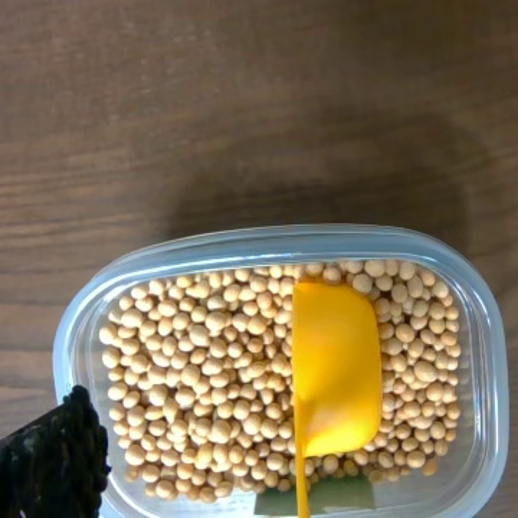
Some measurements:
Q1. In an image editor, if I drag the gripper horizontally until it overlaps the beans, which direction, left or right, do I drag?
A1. Left

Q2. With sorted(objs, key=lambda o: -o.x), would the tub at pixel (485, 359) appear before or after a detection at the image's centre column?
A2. Before

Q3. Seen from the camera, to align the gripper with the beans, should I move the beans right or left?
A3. Right

